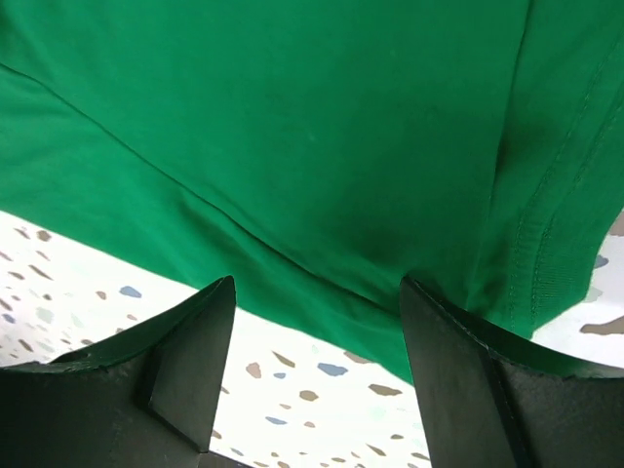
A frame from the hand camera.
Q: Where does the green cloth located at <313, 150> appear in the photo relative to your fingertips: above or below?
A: Above.
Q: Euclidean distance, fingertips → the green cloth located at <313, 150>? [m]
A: About 0.051 m.
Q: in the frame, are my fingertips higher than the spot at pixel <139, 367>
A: Yes.
